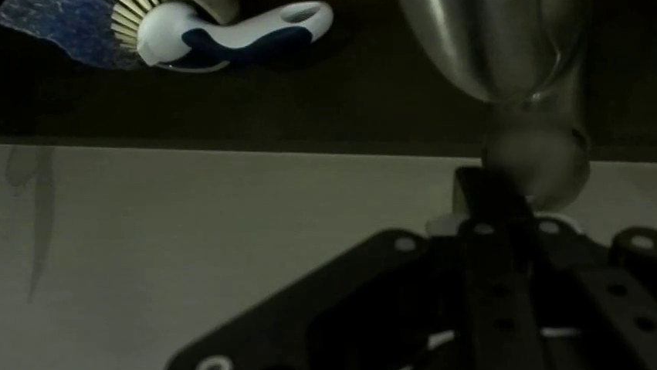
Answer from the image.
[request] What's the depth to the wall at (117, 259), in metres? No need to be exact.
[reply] Approx. 0.48 metres.
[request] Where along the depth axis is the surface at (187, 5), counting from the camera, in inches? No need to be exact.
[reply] Approx. 16 inches.
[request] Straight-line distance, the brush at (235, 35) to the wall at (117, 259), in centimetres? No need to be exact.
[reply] Approx. 21 centimetres.
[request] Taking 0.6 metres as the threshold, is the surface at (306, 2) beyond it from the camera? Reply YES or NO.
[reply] NO.
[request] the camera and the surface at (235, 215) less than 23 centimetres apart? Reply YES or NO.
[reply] NO.
